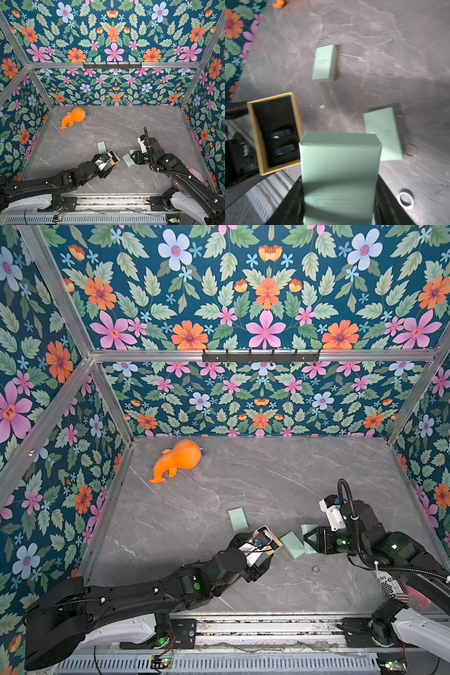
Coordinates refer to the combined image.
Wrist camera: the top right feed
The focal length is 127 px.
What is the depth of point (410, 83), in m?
0.231
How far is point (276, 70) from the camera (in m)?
0.441
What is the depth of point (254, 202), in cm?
36.9
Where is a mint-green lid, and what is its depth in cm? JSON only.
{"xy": [339, 156], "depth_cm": 7.8}
